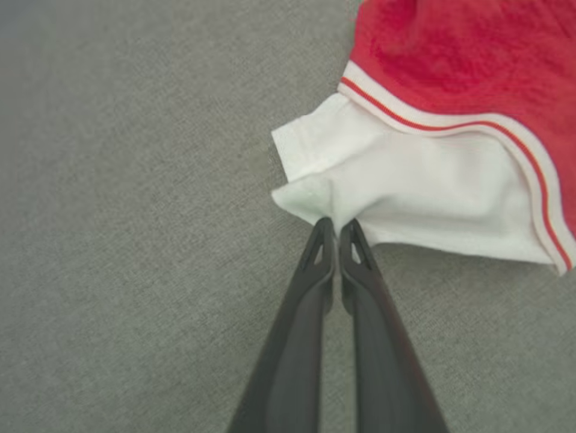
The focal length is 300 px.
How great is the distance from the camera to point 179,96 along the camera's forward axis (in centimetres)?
18.8

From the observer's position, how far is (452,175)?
12.9cm

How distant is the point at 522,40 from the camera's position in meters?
0.137

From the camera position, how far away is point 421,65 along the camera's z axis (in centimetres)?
15.1

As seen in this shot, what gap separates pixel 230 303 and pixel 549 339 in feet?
0.567

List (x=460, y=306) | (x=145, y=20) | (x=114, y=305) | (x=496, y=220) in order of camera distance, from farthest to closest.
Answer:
(x=145, y=20)
(x=114, y=305)
(x=460, y=306)
(x=496, y=220)

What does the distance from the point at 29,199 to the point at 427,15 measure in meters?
0.258

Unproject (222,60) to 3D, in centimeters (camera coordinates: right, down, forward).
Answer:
(-4.1, -9.9, 18.7)

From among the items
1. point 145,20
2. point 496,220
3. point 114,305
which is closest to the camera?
point 496,220

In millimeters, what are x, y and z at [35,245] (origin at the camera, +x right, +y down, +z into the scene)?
(-151, 17, 189)

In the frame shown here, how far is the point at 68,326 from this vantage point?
0.582 feet

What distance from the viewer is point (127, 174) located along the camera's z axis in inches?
7.25

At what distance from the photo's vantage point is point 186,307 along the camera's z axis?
0.543 ft

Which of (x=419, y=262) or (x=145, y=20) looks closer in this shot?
(x=419, y=262)

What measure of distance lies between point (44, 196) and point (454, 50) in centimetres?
25.5

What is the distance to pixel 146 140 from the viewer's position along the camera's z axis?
18.6 centimetres

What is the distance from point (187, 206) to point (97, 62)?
12.6cm

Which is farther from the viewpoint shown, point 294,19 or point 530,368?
point 294,19

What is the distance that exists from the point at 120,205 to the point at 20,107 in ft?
0.373

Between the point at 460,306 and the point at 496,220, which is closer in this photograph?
the point at 496,220

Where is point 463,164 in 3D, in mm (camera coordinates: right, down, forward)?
(83, -25, 129)

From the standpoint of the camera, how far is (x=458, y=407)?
0.470 feet

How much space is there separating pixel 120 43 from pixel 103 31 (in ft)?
0.065
